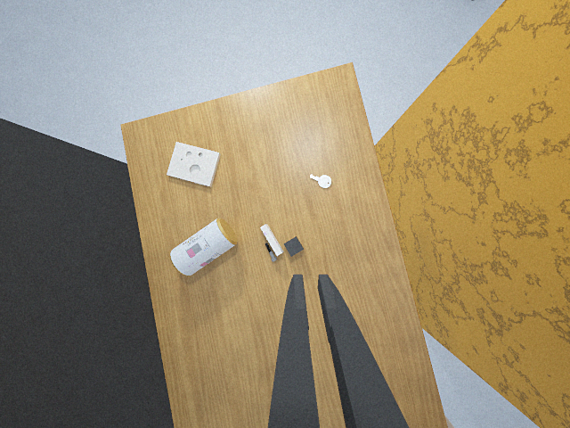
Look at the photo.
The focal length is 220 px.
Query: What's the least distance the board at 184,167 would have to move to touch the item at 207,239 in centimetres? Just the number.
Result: 8.0
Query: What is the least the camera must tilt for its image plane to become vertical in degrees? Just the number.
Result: 85
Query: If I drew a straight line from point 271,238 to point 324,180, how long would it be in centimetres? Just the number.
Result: 16.9
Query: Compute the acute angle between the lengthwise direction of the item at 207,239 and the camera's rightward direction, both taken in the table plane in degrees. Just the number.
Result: 34
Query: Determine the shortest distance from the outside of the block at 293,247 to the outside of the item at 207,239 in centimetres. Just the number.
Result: 9.8
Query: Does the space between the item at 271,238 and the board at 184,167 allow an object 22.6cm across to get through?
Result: no
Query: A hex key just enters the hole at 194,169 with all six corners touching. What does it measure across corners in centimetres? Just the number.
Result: 2.6
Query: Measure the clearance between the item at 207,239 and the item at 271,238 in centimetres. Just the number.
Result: 5.7
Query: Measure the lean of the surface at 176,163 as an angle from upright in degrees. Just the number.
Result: 89
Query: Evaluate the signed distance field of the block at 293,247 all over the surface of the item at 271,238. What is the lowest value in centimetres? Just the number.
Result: 1.1
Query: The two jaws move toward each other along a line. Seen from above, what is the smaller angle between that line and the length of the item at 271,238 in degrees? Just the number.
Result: 59
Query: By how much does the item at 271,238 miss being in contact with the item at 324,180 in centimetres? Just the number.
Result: 13.8
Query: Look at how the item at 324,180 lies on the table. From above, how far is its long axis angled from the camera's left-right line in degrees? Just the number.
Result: 24
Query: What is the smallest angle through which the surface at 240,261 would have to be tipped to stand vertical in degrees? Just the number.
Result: 90
